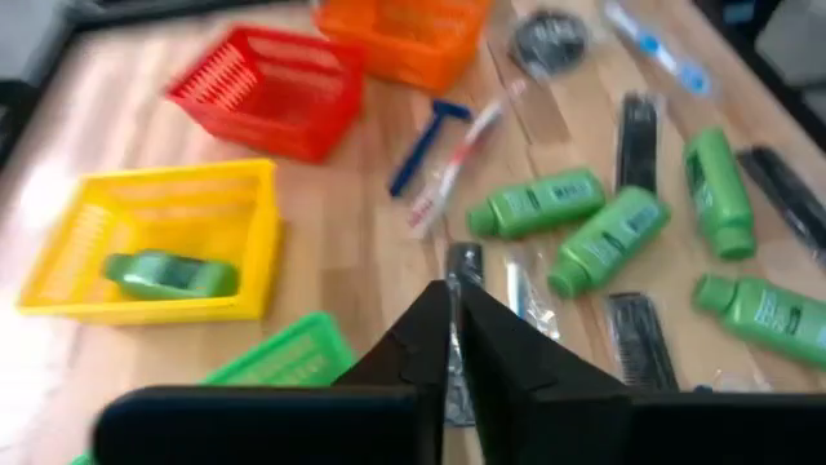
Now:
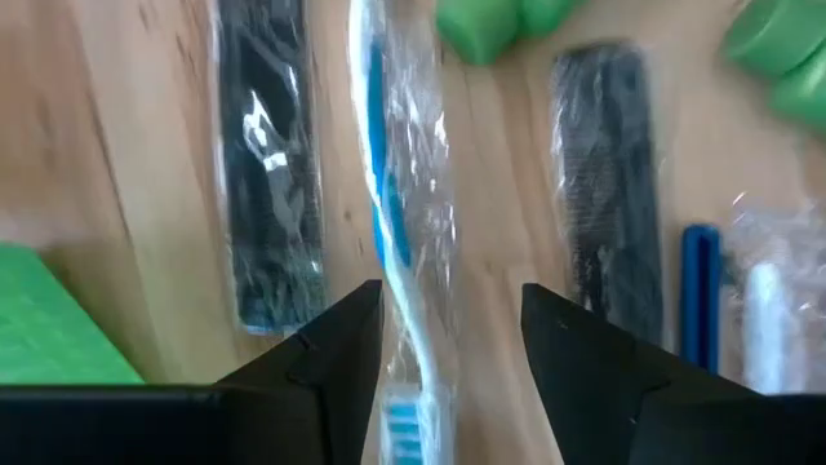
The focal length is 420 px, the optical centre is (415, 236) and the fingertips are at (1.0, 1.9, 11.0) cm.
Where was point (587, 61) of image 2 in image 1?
[623, 298]
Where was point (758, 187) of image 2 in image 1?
[727, 367]
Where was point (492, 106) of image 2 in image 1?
[576, 315]
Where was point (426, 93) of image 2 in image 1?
[541, 301]
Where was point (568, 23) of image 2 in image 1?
[611, 282]
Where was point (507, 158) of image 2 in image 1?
[586, 340]
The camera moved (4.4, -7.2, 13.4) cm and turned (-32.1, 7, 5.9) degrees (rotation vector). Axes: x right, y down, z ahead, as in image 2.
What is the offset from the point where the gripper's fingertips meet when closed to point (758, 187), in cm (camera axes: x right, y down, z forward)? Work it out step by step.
In image 1: (727, 367)
Lens distortion: small
Without the rotation = (727, 367) rotated by (32.1, -7, -5.9) degrees = (654, 96)
Shift in x = 654 − 758 = -104 px
Pixels from centre = 654 − 415 = 239 px
Depth = (focal length × move right − pixels from centre × move ahead) ÷ shift = (420 × 4.4 − 239 × 13.4) ÷ (-104) = (1848 − 3202.6) ÷ (-104) = -1354.6 ÷ (-104) = 13.0 cm
Right of the camera ≈ 10.8 cm
Down from the camera ≈ -1.5 cm
Offset = (right, down, depth) − fingertips = (10.8, -1.5, 13.0) − (1.0, 1.9, 11.0) = (9.8, -3.4, 2.0) cm
Between the fingers? no
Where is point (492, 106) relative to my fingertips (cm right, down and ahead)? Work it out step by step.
In image 1: (576, 315)
Lens distortion: small
Without the rotation = (576, 315) rotated by (32.1, -7, -5.9) degrees = (522, 57)
Shift in y = 57 − 106 = -49 px
Pixels from centre = 57 − 236 = -179 px
Depth = (focal length × move down − pixels from centre × move ahead) ÷ shift = (420 × (-7.2) − (-179) × 13.4) ÷ (-49) = (-3024 − (-2398.6)) ÷ (-49) = -625.4 ÷ (-49) = 12.8 cm
Right of the camera = (x − centre x) × depth ÷ focal length = (492 − 415) × 12.8 ÷ 420 = 2.3 cm
Down from the camera = (y − centre y) × depth ÷ focal length = (106 − 236) × 12.8 ÷ 420 = -4.0 cm
Offset = (right, down, depth) − fingertips = (2.3, -4.0, 12.8) − (1.0, 1.9, 11.0) = (1.3, -5.9, 1.8) cm
Between the fingers? no
